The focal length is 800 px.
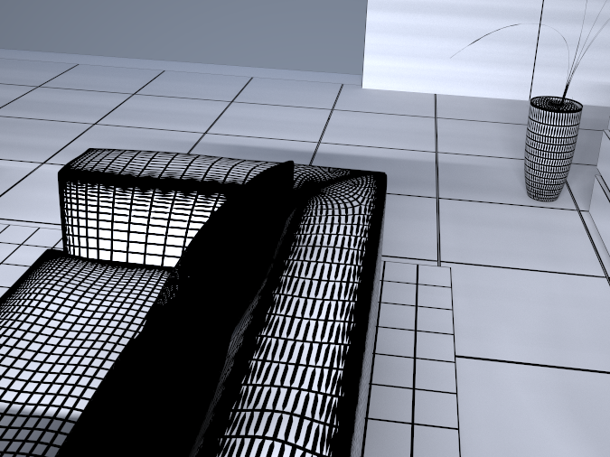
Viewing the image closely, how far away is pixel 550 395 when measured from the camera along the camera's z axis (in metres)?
2.24

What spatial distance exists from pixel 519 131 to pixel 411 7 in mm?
1077

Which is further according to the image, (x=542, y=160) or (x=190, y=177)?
(x=542, y=160)

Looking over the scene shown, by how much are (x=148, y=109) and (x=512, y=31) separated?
88.6 inches

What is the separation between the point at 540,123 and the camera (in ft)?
10.8

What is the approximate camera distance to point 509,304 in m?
2.67

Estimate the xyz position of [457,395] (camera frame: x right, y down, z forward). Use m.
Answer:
(0.42, 0.46, 2.23)

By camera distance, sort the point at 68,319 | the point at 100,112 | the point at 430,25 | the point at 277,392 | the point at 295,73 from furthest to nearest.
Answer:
the point at 295,73 > the point at 430,25 > the point at 100,112 > the point at 68,319 > the point at 277,392

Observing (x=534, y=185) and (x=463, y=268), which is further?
(x=534, y=185)

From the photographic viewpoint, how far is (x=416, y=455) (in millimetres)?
2003

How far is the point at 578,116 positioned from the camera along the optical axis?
3276 mm

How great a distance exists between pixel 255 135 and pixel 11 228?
146cm

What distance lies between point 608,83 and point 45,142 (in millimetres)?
3324

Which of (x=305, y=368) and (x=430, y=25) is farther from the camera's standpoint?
(x=430, y=25)

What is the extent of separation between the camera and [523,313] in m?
2.63

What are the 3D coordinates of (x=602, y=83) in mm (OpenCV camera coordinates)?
(1847, -899, 4849)

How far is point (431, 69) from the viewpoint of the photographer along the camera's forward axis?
4.97 metres

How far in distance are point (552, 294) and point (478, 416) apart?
76 centimetres

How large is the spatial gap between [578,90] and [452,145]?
1.29 metres

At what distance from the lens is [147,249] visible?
2198 millimetres

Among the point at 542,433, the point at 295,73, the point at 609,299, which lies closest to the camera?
the point at 542,433

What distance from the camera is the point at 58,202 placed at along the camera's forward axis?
10.8 feet

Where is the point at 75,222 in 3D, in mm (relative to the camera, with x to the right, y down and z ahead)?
(-627, -18, 2199)
